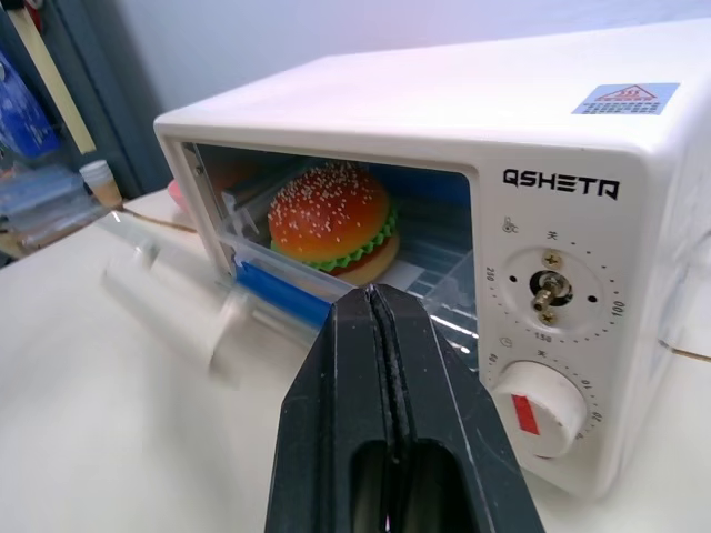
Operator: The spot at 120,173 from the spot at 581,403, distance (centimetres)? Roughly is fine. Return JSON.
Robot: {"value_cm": 109}
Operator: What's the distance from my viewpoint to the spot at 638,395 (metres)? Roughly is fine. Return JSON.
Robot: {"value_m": 0.19}
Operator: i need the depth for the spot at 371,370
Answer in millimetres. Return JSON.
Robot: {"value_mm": 67}
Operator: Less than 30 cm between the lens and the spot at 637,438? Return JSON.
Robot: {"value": true}
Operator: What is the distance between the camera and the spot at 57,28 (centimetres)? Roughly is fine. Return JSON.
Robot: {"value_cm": 83}
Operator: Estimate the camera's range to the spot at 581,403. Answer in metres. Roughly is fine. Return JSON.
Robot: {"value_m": 0.17}
